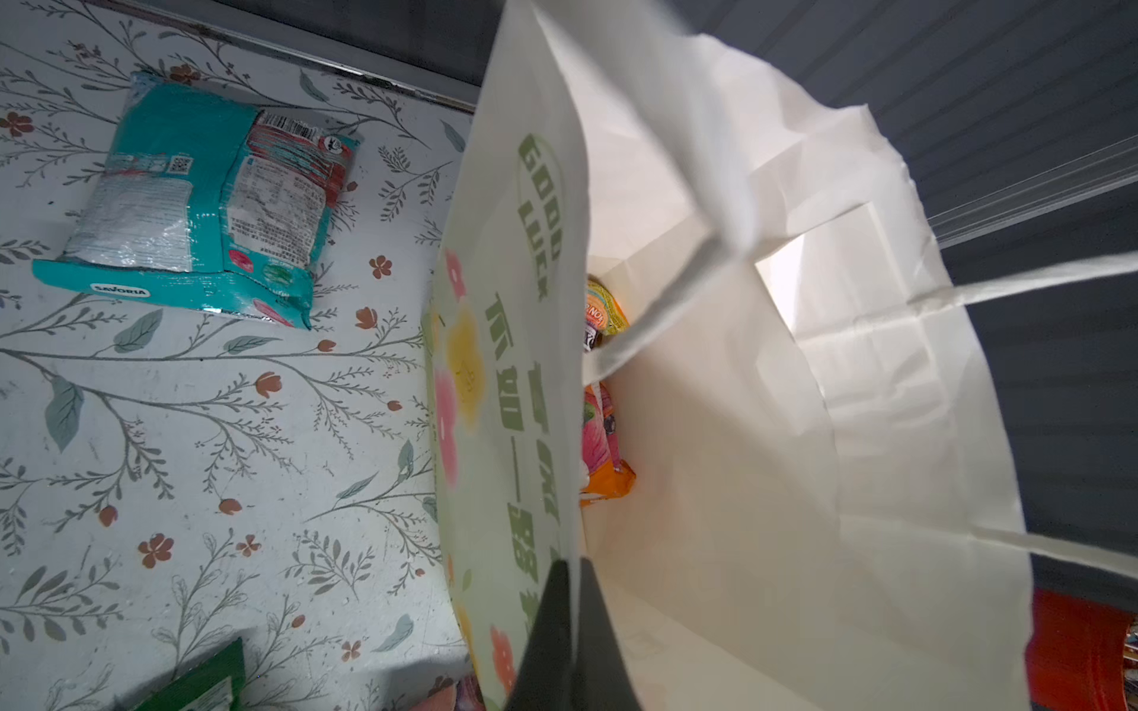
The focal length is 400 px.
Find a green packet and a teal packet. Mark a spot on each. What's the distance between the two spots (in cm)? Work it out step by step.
Green packet: pixel (207, 689), depth: about 22.3 cm
Teal packet: pixel (207, 215), depth: about 23.8 cm
Gap across the image: about 25.3 cm
Depth gap = 23.8 - 22.3 = 1.5 cm
Total distance = sqrt(gap across the image^2 + depth gap^2) = sqrt(25.3^2 + 1.5^2) = 25.3 cm
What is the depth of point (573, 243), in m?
0.078
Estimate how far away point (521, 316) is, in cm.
10.4
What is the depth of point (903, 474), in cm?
15.7
